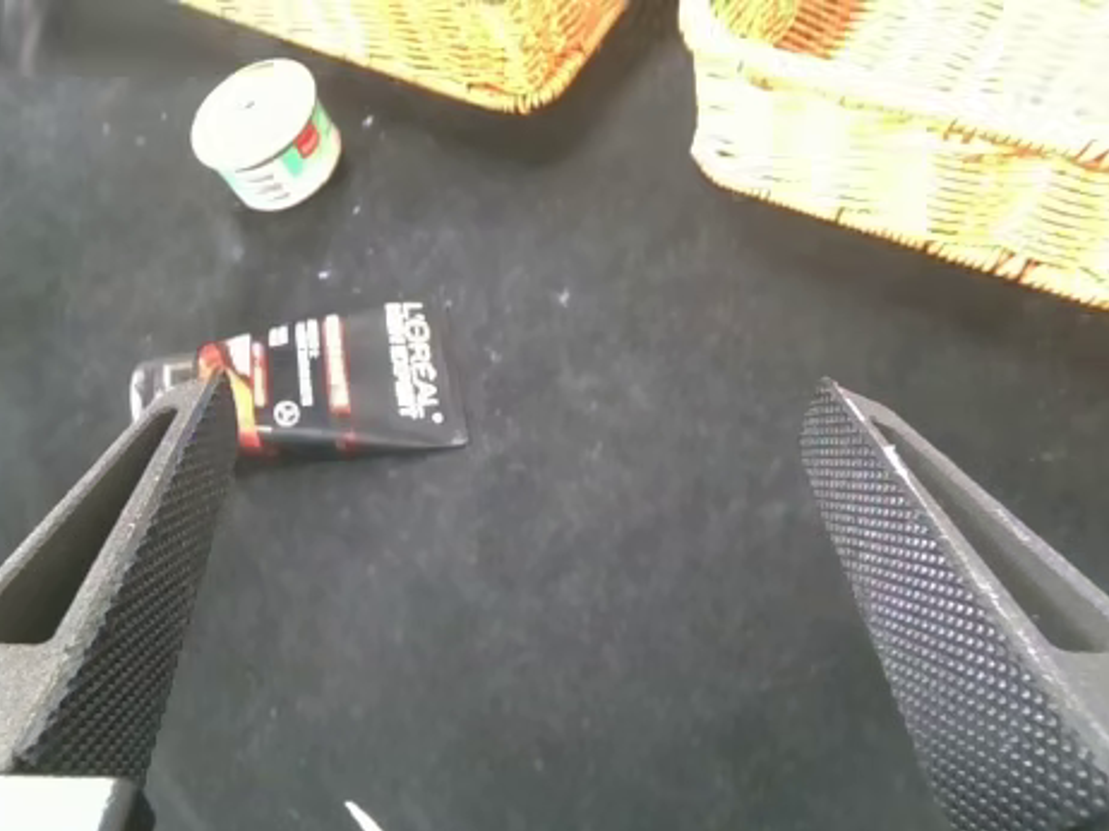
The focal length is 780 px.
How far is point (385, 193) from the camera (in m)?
0.378
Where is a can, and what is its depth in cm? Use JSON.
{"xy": [265, 133], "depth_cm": 36.9}
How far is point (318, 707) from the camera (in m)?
0.294
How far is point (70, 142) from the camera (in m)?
0.483
